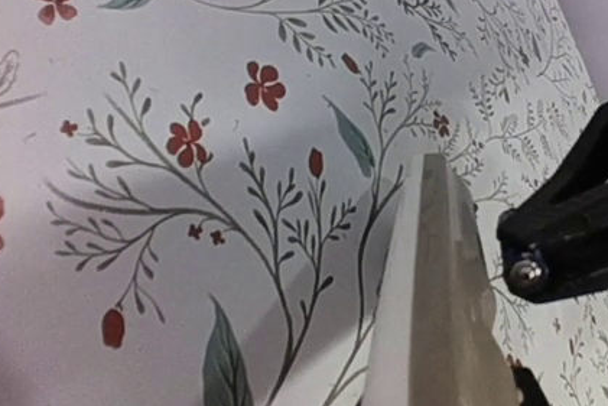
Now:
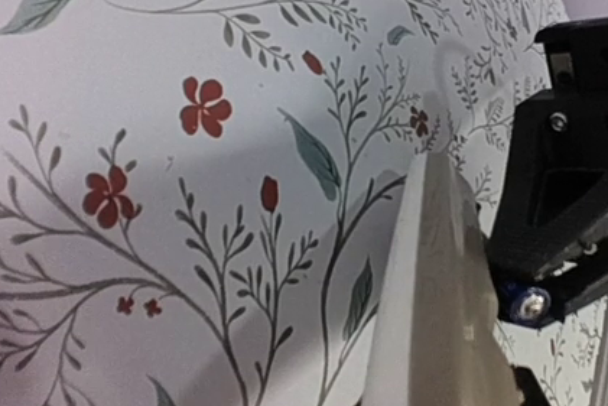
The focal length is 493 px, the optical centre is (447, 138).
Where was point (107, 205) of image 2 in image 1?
[185, 149]
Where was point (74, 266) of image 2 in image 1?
[155, 192]
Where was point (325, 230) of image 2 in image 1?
[362, 200]
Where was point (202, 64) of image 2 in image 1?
[262, 52]
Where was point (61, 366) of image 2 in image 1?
[136, 273]
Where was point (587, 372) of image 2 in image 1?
[607, 378]
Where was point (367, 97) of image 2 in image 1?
[396, 97]
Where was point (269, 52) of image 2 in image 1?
[314, 50]
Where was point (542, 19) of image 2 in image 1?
[553, 50]
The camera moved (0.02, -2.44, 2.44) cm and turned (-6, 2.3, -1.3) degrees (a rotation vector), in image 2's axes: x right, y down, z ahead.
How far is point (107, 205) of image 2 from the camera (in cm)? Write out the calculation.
Match in image 1: (185, 149)
Lens distortion: too large to triangulate
Depth ≈ 8.5 cm
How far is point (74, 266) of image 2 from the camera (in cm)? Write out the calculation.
Match in image 1: (155, 192)
Lens distortion: too large to triangulate
Depth ≈ 7.5 cm
